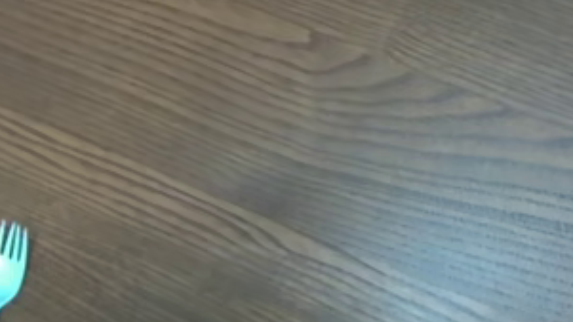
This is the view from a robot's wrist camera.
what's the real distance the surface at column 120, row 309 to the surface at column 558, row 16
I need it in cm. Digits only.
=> 33.0
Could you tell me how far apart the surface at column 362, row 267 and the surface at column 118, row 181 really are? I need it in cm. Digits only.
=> 16.3
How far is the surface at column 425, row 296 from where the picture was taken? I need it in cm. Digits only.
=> 37.0
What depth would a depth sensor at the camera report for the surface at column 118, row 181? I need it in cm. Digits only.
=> 39.5
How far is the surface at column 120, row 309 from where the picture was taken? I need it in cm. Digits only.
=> 37.8
